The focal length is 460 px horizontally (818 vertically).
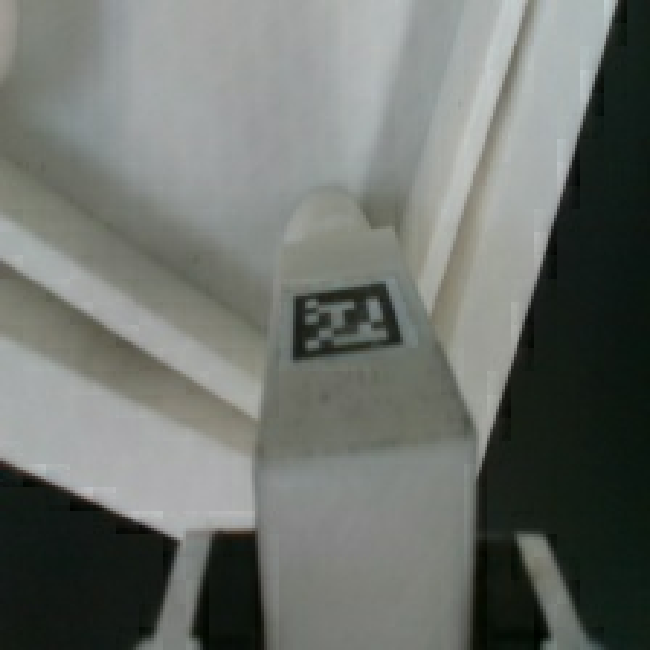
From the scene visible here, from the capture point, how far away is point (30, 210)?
0.128 metres

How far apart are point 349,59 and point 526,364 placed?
0.095 meters

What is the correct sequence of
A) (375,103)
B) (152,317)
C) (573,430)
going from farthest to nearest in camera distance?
(573,430) > (375,103) > (152,317)

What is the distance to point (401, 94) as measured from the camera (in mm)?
151

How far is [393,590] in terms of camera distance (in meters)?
0.065

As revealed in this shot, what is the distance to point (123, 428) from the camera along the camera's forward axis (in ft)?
0.435

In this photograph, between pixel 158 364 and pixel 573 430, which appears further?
pixel 573 430

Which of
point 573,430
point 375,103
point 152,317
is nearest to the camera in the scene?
point 152,317

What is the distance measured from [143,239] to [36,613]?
0.299ft

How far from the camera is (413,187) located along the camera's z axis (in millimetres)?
157

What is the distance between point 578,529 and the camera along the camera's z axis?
195 millimetres

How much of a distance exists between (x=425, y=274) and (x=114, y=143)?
98 mm

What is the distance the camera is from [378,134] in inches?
6.01

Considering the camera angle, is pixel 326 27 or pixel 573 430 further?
pixel 573 430

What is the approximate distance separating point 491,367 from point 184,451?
95 mm

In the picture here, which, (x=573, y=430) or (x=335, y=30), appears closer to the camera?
(x=335, y=30)

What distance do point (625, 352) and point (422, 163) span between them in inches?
3.87

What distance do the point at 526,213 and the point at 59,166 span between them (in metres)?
0.141

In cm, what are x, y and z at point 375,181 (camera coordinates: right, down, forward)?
(1.6, -2.6, 15.5)

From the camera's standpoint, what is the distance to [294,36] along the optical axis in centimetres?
14.4

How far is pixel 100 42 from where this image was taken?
0.136 m

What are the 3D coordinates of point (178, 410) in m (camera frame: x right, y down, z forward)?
(-0.045, 0.015, 0.135)

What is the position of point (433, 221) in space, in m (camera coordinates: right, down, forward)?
(0.032, -0.017, 0.139)
